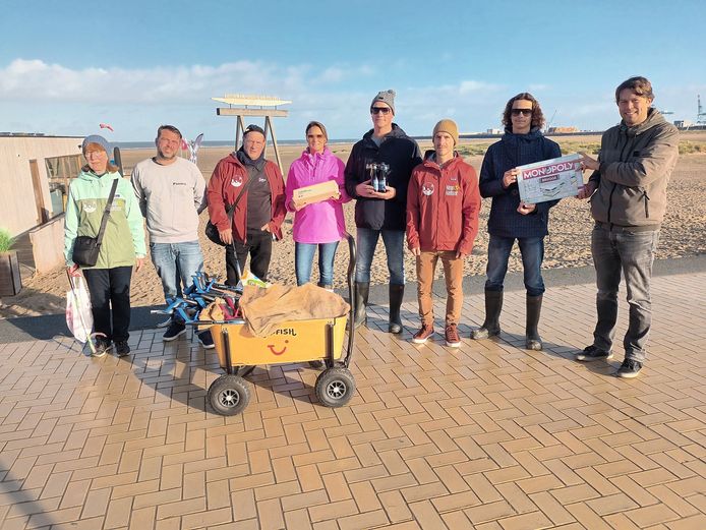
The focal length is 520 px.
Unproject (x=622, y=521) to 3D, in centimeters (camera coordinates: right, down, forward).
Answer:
(131, 125, 251)

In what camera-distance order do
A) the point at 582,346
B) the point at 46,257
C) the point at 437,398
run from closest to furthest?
1. the point at 437,398
2. the point at 582,346
3. the point at 46,257

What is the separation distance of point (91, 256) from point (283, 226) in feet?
28.9

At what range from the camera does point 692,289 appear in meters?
6.37

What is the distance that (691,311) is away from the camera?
5.56m

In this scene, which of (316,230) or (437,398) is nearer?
(437,398)

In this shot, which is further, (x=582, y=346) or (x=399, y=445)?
(x=582, y=346)

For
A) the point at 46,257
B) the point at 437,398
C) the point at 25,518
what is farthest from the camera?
the point at 46,257

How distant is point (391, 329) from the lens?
5180 mm

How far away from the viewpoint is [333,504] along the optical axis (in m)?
2.68

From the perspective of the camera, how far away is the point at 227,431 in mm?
3398

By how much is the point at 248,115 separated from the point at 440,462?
48.1ft

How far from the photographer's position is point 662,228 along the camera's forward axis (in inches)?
454

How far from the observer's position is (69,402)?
3.86m

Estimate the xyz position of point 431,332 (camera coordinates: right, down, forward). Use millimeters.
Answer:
(759, 646, 4957)

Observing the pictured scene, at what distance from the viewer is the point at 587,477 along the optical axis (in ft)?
9.36

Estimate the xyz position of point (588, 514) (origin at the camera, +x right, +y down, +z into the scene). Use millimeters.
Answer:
(1173, 1242, 2566)

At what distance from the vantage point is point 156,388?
13.4ft

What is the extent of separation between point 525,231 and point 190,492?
328 centimetres

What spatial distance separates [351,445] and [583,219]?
39.5ft

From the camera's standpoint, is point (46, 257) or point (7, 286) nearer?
point (7, 286)

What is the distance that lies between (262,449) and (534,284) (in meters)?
2.78

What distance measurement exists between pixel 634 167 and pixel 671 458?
1944 millimetres
